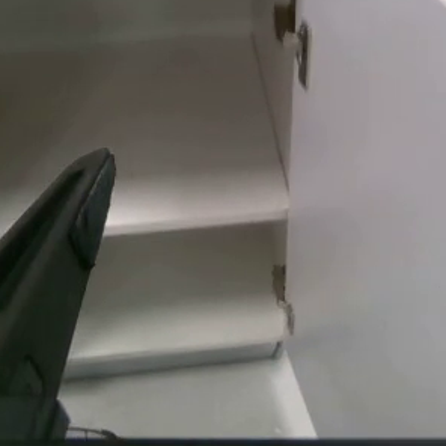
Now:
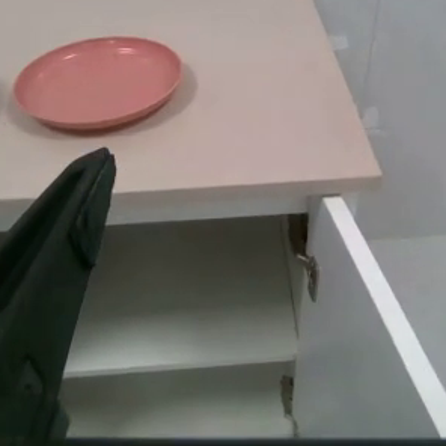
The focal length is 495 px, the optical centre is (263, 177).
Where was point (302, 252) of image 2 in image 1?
[290, 27]
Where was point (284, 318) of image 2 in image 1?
[272, 176]
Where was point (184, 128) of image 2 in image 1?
out of view
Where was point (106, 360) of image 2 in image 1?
hidden
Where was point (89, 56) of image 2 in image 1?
out of view
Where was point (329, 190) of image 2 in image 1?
out of view
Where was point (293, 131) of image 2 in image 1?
out of view
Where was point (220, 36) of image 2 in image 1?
out of view
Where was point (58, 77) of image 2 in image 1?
out of view
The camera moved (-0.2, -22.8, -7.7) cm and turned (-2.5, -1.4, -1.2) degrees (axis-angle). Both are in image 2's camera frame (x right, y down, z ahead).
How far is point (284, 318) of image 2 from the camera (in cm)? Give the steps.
Match in image 1: (272, 176)
Lens distortion: small
With the camera's turn undone = (272, 176) rotated by (2.5, 1.4, 1.2) degrees = (284, 155)
Parallax in y = 155 - 318 = -163 px
Pixels from centre = 155 - 177 = -22 px
Depth = (focal length · move down - pixels from centre · move ahead) / parallax = (495 · (-22.8) - (-22) · (-7.7)) / (-163) = (-11286 - 169.4) / (-163) = -11455.4 / (-163) = 70.3 cm
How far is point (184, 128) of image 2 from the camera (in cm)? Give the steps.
Match in image 1: out of view, so can't triangulate
Depth by eye ≈ 45.2 cm
